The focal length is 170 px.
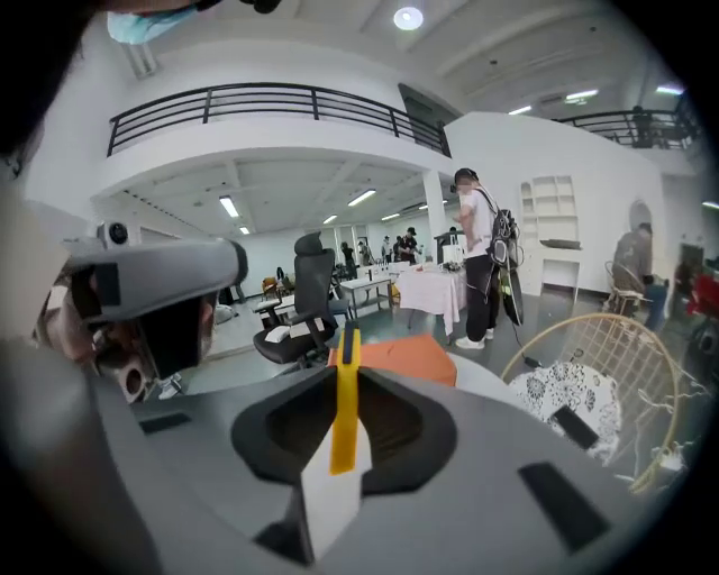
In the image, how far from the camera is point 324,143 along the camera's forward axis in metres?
1.806

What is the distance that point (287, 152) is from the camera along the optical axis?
1743 millimetres

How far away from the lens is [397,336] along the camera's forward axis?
1774 mm

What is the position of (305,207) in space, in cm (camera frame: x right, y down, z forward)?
(-140.3, -239.3, 469.0)

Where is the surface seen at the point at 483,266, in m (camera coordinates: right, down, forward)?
(0.969, -0.152, 1.064)

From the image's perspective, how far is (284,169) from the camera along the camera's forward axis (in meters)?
2.468

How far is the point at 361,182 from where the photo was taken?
370.5 centimetres

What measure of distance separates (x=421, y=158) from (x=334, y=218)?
3.113m

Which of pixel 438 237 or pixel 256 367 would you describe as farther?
pixel 438 237

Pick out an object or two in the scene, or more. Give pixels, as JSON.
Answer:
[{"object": "knife", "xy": [344, 401]}]

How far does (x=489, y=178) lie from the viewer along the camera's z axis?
240.6 cm

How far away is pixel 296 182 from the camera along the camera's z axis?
302.9 centimetres

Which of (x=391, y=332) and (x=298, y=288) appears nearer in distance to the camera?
(x=298, y=288)

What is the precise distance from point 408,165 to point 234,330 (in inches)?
182.87

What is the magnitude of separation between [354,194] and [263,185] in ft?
7.974

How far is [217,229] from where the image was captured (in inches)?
179.26

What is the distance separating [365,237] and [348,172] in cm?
269.4

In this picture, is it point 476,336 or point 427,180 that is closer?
point 476,336
